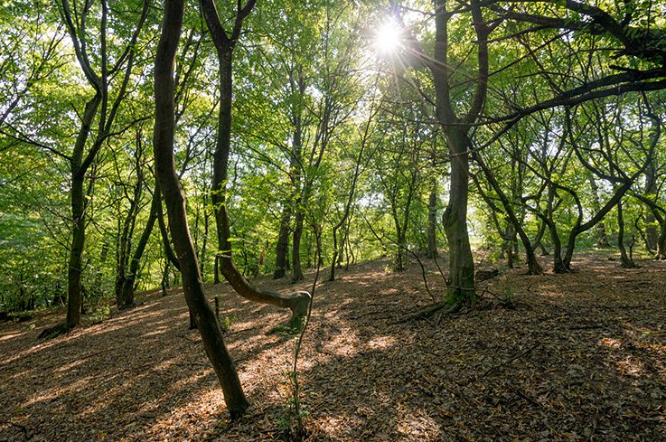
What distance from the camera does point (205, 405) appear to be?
4248mm

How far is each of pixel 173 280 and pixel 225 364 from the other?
1015 inches

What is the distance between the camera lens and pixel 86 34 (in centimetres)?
905

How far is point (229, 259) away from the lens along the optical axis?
4.82 meters

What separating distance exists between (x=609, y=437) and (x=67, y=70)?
18.1 m

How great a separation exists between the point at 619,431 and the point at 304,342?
466cm

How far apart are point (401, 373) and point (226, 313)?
7.60 meters

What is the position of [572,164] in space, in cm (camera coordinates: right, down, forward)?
(1123, -268, 1424)

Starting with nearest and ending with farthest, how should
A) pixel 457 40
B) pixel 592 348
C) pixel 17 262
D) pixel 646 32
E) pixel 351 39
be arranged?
pixel 646 32 → pixel 592 348 → pixel 457 40 → pixel 351 39 → pixel 17 262

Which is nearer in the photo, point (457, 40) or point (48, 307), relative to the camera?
point (457, 40)

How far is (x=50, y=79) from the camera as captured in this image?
11162mm

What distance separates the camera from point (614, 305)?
5.55m

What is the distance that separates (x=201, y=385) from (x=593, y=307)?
22.6 ft

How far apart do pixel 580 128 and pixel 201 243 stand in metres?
23.7

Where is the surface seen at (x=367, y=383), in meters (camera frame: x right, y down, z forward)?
(0.47, 2.25, 4.20)

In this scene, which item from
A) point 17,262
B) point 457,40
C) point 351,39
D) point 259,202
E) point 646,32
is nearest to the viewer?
point 646,32

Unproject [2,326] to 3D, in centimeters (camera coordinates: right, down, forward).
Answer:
(-1530, 488, 1400)

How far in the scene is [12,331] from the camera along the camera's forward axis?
41.4 ft

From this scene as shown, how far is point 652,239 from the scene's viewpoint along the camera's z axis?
1748 cm

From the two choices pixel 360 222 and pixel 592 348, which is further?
pixel 360 222

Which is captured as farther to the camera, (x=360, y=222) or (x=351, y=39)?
(x=360, y=222)

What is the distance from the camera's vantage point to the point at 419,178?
13.3 metres

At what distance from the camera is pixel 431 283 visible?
1018 centimetres
